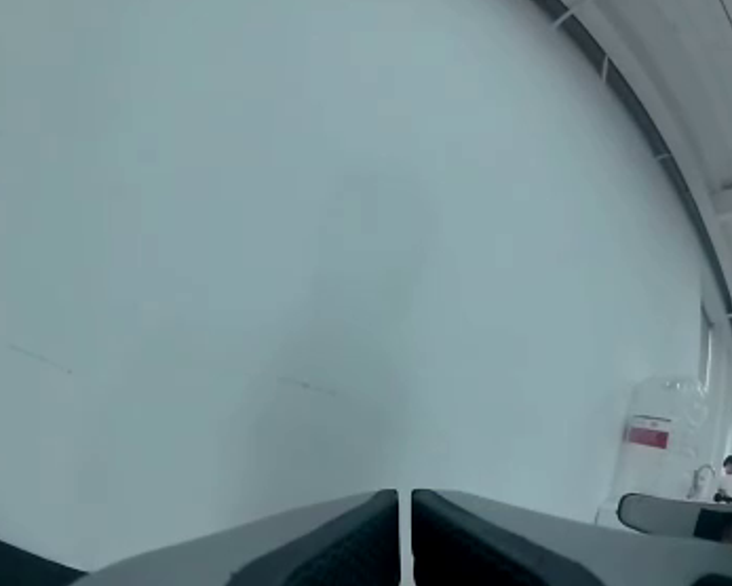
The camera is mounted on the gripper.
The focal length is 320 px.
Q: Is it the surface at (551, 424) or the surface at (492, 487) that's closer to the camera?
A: the surface at (492, 487)
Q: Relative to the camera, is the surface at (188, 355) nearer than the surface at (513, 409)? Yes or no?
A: yes
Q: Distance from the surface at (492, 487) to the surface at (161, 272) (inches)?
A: 26 in
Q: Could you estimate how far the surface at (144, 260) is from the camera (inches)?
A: 15 in
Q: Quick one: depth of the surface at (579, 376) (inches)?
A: 27 in
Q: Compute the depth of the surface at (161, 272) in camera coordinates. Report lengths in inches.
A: 15 in
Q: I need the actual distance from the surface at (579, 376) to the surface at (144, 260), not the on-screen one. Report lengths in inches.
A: 36 in
